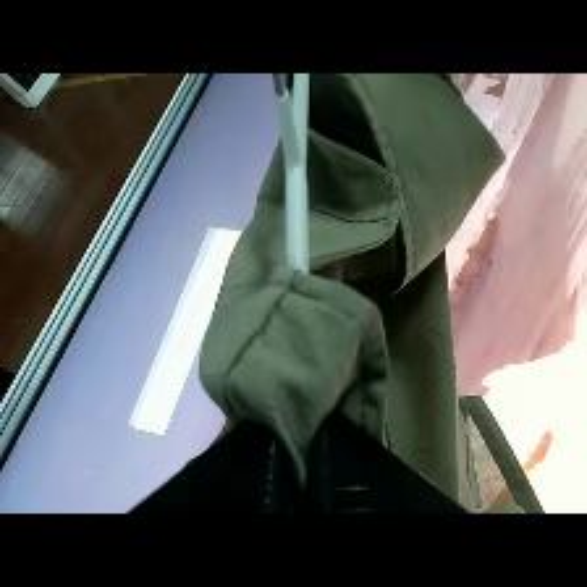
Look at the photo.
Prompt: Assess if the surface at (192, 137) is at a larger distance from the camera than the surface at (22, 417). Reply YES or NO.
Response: YES.

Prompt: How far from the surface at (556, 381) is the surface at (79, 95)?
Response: Around 3.188 metres.

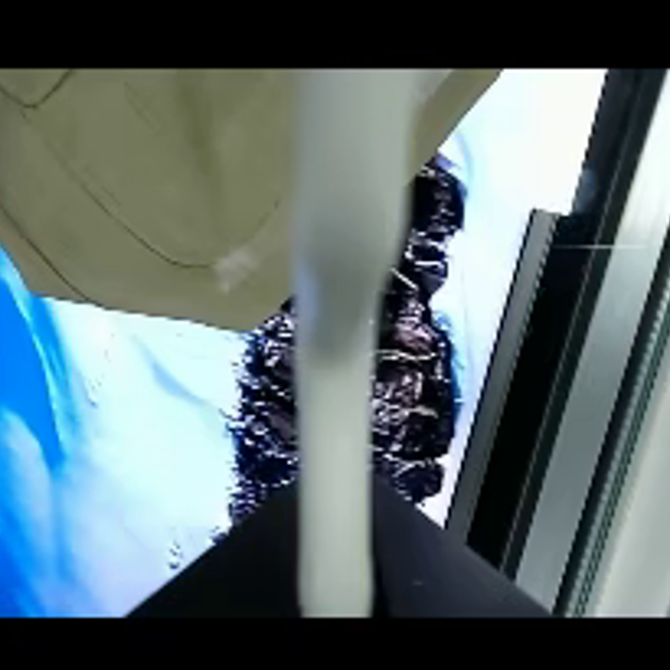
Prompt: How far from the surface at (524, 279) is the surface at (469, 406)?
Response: Around 0.066 metres.

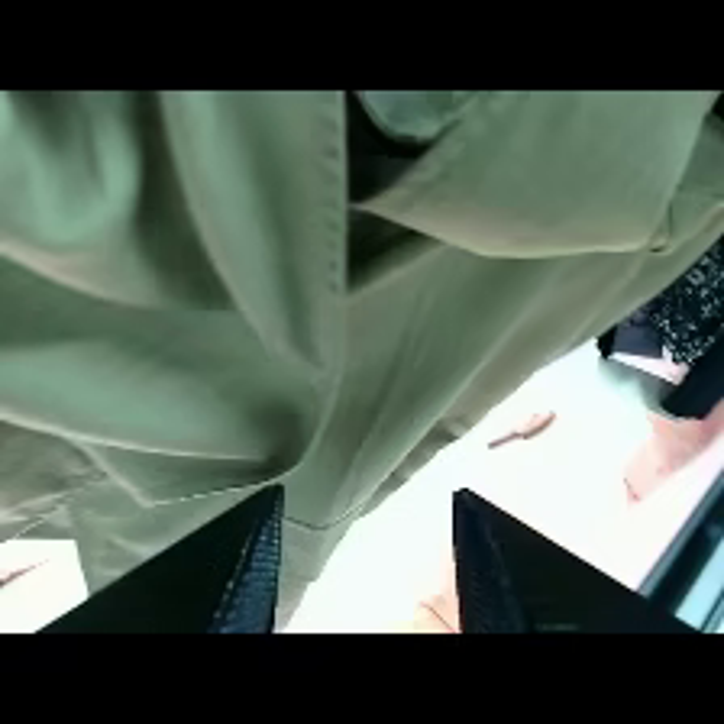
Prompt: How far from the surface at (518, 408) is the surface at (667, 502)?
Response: Around 0.186 metres.

